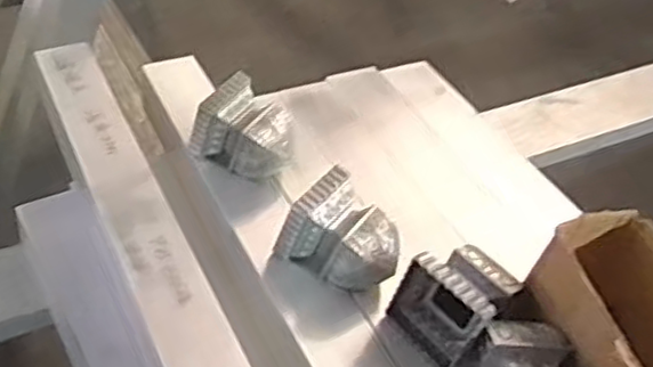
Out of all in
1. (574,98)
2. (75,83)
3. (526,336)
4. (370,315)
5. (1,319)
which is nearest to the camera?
(526,336)

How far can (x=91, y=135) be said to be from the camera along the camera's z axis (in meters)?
1.059

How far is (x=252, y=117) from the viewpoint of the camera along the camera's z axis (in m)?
1.075

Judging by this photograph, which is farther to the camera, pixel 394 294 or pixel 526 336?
pixel 394 294

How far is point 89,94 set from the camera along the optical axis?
115.6 centimetres

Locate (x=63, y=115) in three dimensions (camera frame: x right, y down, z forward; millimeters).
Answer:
(-419, -109, 1109)

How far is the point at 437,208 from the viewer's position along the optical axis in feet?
3.645

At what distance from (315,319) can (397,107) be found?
0.431 m

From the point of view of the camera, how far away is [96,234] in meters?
1.078

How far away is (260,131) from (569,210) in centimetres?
45.8

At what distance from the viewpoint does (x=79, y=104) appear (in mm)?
1134

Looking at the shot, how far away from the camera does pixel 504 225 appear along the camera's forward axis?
1091mm

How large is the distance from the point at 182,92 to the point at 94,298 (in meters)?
0.378

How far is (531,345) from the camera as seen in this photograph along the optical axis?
0.851 m

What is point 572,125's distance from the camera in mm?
1617

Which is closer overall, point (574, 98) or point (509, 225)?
point (509, 225)

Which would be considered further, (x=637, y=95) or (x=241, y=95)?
(x=637, y=95)

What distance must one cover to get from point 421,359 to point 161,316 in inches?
12.65

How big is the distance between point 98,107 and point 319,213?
438 millimetres

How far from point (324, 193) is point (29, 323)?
0.498 metres

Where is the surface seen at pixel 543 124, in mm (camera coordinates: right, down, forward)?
(429, -121, 1621)

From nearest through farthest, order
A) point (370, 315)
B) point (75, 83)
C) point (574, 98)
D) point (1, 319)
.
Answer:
1. point (370, 315)
2. point (1, 319)
3. point (75, 83)
4. point (574, 98)

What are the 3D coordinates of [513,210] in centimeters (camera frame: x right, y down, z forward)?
(25.4, 3.8, 111.1)
